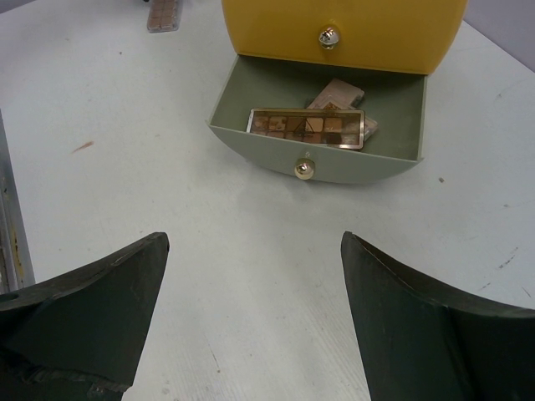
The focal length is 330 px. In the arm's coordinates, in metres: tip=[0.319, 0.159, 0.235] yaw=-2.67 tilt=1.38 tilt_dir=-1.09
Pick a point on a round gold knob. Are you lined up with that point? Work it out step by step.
Round gold knob: pixel (305, 167)
Where the gripper would land, going straight down: (275, 319)
Error right in the picture: about 0.036 m
Error up in the picture: about 0.145 m
Picture right, in the arm's axes = (cos(yaw), sin(yaw)) = (cos(-2.67), sin(-2.67)) = (-0.891, -0.454)
Picture up, in the arm's axes = (-sin(yaw), cos(yaw)) = (0.454, -0.891)
Move = error right * picture right + error up * picture up = 0.036 * (-0.891, -0.454) + 0.145 * (0.454, -0.891) = (0.034, -0.146) m
New position = tip + move = (0.319, 0.159) + (0.034, -0.146) = (0.353, 0.013) m
Distance to move = sqrt(0.034^2 + (-0.146)^2) = 0.150 m
Lined up (within 0.02 m)? 0.150 >= 0.02, so no
